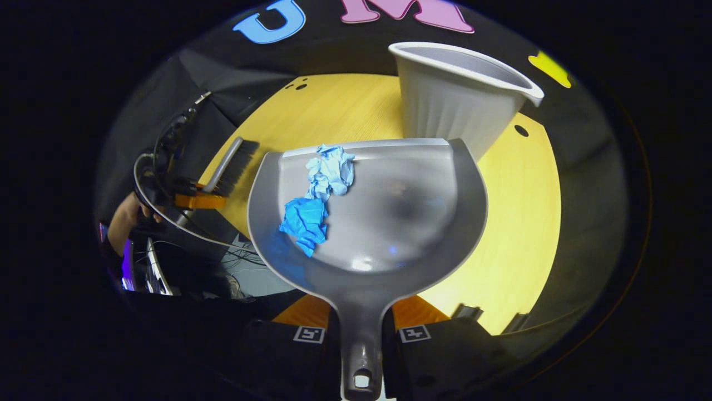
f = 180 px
If I'm looking through this camera, how far away is the pale blue crumpled paper seen at column 332, row 171, in millimetres? Answer: around 144 mm
Between the grey dustpan seen at column 389, row 222 and the darker blue crumpled paper seen at column 303, row 222, what's the distance, in millimetres? Answer: around 70 mm
Depth-wise, which is further back, the point at column 380, row 85 or the darker blue crumpled paper seen at column 303, row 222? Answer: the point at column 380, row 85
Estimate the camera's range to the grey dustpan seen at column 389, row 222. In millimetres, please. Answer: around 137 mm
